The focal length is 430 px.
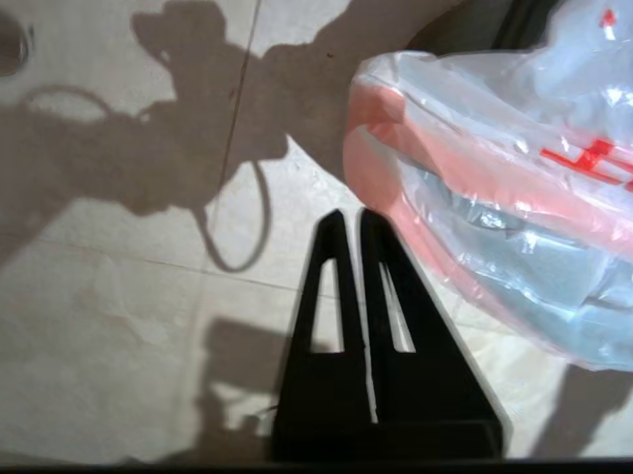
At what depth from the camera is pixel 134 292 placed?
1.558 ft

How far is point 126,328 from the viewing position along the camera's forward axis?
48.8cm

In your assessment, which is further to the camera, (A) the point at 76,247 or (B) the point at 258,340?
(B) the point at 258,340

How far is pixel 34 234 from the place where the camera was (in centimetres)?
44.3

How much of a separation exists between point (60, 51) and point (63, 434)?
44.7 cm

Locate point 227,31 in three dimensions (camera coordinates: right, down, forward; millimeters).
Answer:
(-83, -191, 399)

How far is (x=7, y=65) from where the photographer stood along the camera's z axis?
390mm

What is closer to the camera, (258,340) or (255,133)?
(255,133)

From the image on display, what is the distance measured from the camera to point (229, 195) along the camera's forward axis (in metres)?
0.45

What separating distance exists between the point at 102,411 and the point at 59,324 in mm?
127

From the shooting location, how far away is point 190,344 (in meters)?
0.50

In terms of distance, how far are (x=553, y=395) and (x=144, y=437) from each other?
55.0 cm

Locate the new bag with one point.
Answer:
[550,197]

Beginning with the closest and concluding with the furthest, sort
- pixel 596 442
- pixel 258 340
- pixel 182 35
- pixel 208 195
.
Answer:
1. pixel 182 35
2. pixel 208 195
3. pixel 258 340
4. pixel 596 442

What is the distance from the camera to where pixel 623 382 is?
1.939ft

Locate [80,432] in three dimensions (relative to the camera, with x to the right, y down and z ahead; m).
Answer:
(-0.296, 0.246, 0.528)

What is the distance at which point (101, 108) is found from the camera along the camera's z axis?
410mm

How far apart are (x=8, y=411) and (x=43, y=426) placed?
0.04 metres
